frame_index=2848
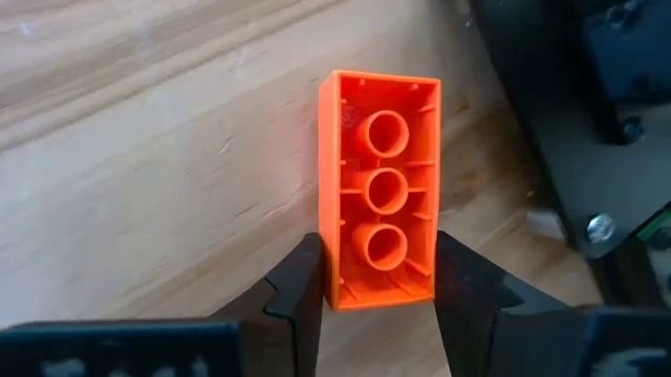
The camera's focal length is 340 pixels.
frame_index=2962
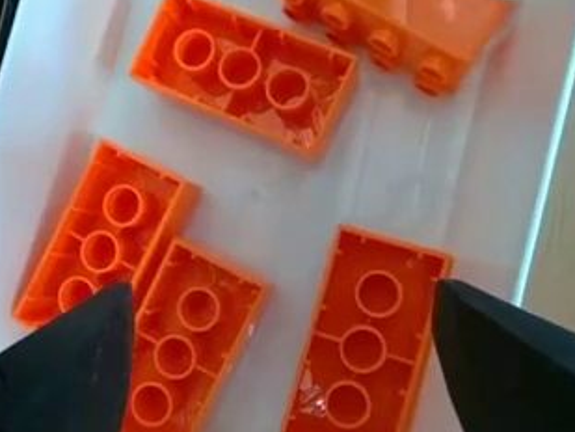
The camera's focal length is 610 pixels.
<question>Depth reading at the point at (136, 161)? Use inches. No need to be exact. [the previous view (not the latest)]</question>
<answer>4</answer>
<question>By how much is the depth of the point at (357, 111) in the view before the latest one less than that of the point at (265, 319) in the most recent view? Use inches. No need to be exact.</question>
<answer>4</answer>
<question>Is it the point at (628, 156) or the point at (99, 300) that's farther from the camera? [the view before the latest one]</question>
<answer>point at (628, 156)</answer>
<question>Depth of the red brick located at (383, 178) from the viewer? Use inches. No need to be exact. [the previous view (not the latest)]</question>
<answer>4</answer>
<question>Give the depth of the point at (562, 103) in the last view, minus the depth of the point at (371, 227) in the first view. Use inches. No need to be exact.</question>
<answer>4</answer>
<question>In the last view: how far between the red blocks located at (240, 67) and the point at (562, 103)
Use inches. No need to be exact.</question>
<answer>4</answer>
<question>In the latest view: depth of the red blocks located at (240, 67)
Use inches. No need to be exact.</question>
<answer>7</answer>
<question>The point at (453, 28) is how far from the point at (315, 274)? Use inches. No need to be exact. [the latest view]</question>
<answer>3</answer>
